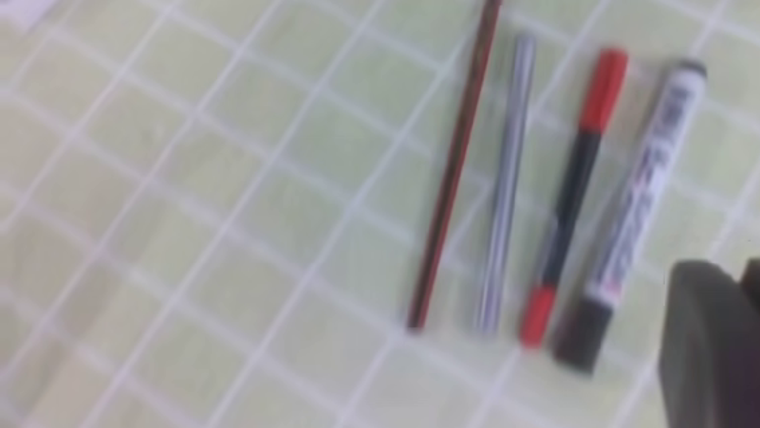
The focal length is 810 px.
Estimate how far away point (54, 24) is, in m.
0.41
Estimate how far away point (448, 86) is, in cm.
37.3
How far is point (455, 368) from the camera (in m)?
0.34
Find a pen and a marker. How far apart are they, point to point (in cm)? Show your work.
Pen: pixel (523, 69), depth: about 36.5 cm
Marker: pixel (579, 342), depth: about 32.4 cm
Offset across the image: about 11.5 cm
Depth offset = 36.5 - 32.4 = 4.1 cm
Total distance = sqrt(offset across the image^2 + depth offset^2) = sqrt(11.5^2 + 4.1^2) = 12.2 cm
